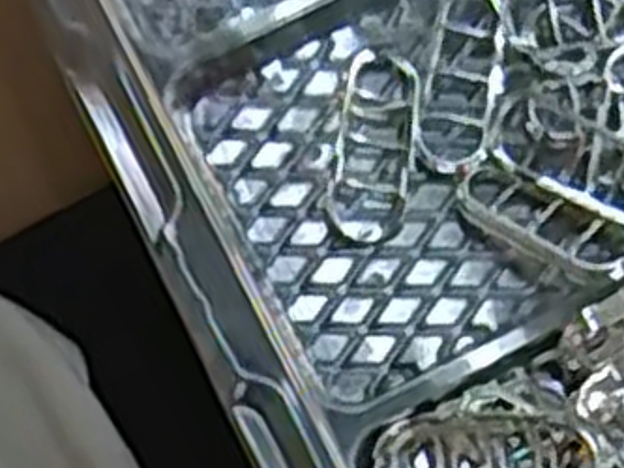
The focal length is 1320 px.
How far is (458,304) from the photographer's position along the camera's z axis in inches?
13.90

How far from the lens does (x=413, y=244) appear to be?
1.165 ft

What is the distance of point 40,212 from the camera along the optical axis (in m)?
0.560

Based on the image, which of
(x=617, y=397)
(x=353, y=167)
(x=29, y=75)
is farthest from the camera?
(x=29, y=75)

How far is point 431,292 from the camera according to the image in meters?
0.353

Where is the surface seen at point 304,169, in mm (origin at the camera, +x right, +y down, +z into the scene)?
(-2, -18, 359)

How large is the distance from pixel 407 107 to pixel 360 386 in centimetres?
7.7

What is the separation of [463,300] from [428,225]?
0.022 m

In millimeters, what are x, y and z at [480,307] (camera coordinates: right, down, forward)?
(45, 20, 353)

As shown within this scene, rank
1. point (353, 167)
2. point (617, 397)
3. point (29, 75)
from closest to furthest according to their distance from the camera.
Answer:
point (617, 397) < point (353, 167) < point (29, 75)

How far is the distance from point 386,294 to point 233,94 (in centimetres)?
6.9

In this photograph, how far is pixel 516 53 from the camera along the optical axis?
1.179ft

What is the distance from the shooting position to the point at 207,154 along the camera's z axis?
0.358 meters

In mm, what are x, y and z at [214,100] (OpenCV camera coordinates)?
(-26, -37, 361)

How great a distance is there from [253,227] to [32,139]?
0.225 meters

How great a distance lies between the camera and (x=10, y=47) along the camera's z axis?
54.3 cm

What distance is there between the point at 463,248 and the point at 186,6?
10.2cm

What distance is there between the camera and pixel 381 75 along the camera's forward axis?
361 millimetres

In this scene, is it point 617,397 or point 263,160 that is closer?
point 617,397

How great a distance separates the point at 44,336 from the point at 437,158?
172 mm

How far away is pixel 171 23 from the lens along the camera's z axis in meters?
0.367

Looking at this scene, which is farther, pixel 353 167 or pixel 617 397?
pixel 353 167
